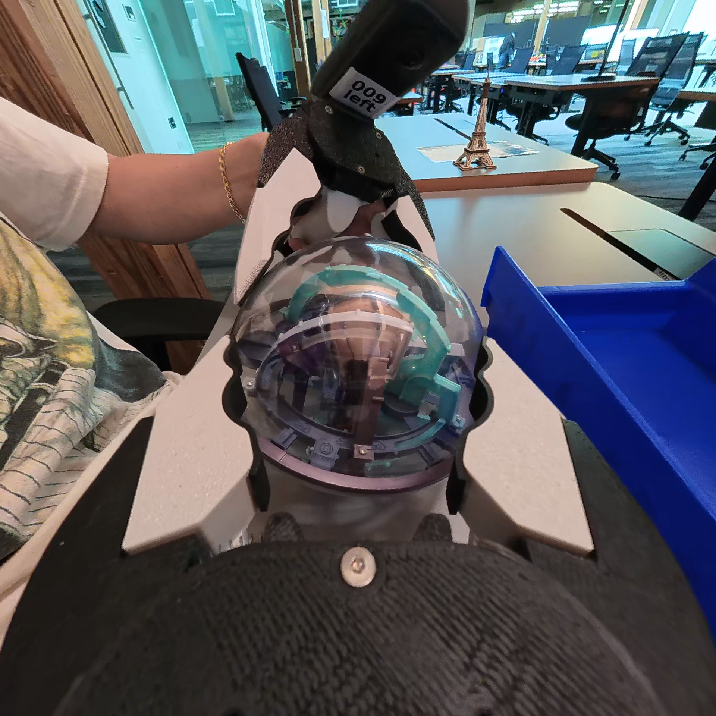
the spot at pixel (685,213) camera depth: 71.2 inches.
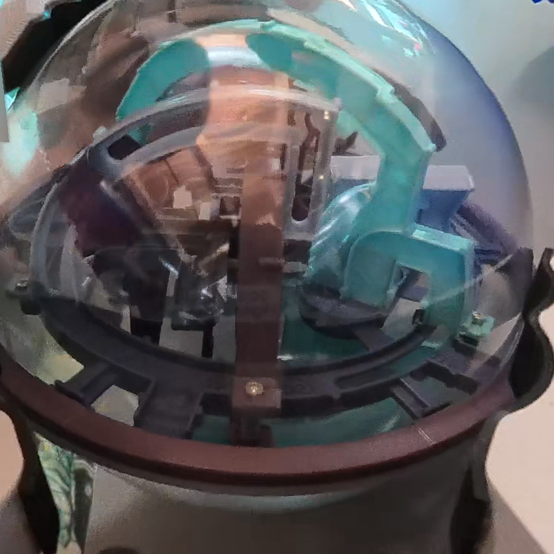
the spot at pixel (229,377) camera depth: 4.1 inches.
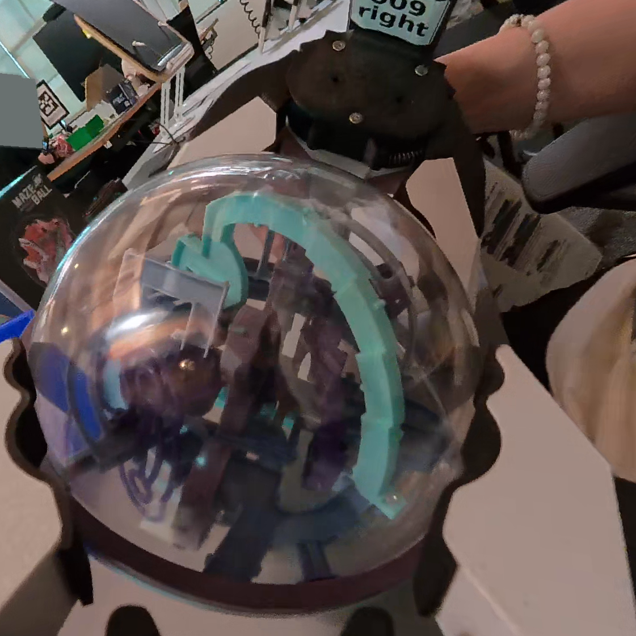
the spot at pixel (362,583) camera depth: 4.4 inches.
